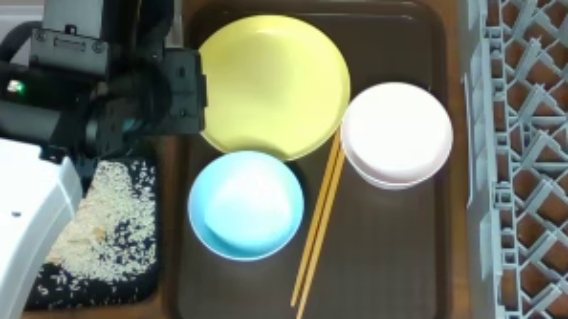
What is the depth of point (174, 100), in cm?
67.2
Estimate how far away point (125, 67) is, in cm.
62.0
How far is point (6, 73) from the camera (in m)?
0.516
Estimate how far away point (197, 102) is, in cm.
66.7
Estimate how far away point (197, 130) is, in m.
0.671
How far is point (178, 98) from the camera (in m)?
0.671
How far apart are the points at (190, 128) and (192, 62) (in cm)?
5.1
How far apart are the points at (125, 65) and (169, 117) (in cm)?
6.7
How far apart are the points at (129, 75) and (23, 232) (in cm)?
18.1
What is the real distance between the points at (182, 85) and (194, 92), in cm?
1.1
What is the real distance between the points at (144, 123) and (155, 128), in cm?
3.5
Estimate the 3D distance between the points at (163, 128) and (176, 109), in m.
0.019
